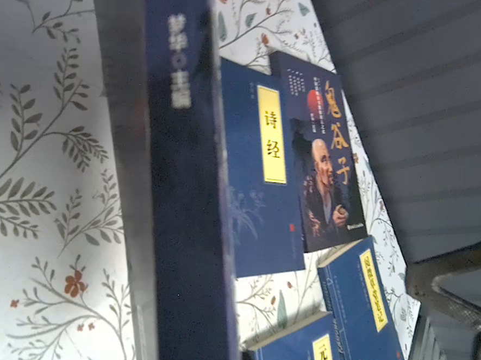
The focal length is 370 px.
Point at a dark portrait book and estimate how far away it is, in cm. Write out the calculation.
Pixel: (311, 87)
Edges: (303, 60), (337, 245)
Size in the image = √((337 − 303)² + (245 − 60)²) = 188 px
True size ≈ 21.0 cm
Depth = focal length × true size ÷ size in the image = 370 × 21.0 ÷ 188 = 41.3 cm
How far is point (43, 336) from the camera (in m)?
0.195
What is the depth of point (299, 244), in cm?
36.0
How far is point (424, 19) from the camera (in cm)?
48.2
